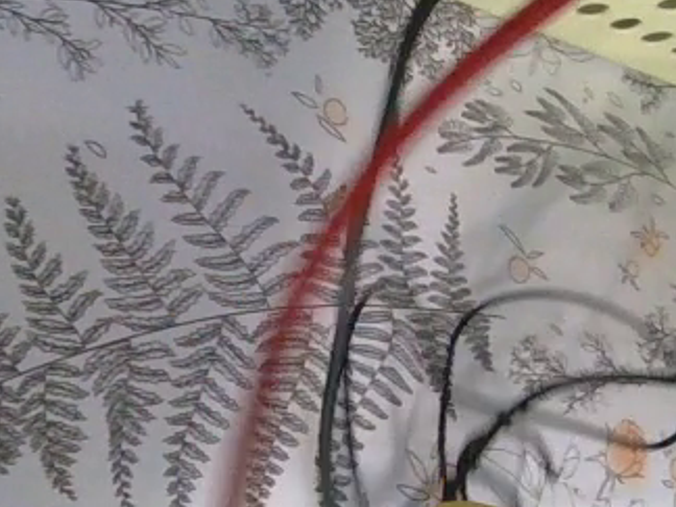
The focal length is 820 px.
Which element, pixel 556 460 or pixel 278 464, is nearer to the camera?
pixel 278 464

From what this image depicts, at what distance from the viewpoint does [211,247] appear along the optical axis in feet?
0.606

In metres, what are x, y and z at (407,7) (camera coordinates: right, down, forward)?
(0.019, -0.070, 0.237)

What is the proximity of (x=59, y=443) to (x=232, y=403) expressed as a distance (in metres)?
0.041

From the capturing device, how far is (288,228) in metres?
0.199

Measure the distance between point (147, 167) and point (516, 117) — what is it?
0.125m

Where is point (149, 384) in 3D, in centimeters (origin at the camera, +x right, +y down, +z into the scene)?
(-4.0, 2.8, 17.0)

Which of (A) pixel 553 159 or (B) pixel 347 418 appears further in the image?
(A) pixel 553 159

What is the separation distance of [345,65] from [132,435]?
11.2 centimetres

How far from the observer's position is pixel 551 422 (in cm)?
24.0

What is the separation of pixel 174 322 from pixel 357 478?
2.36 inches

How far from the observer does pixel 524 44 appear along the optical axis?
0.868 ft

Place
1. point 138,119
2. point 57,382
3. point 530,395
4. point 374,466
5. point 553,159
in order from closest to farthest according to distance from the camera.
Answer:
point 57,382 → point 138,119 → point 374,466 → point 530,395 → point 553,159

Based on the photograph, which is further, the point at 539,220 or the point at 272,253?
the point at 539,220

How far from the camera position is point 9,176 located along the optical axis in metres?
0.159

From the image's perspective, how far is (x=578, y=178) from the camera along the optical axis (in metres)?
0.268

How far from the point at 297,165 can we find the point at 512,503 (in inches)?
4.23

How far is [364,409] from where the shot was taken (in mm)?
202

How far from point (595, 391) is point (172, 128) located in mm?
151

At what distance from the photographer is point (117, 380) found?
16.6cm

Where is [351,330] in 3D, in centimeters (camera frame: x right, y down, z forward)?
(0.3, 1.9, 20.4)

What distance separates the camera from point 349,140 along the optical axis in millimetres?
215

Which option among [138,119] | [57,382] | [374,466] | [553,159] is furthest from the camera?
[553,159]
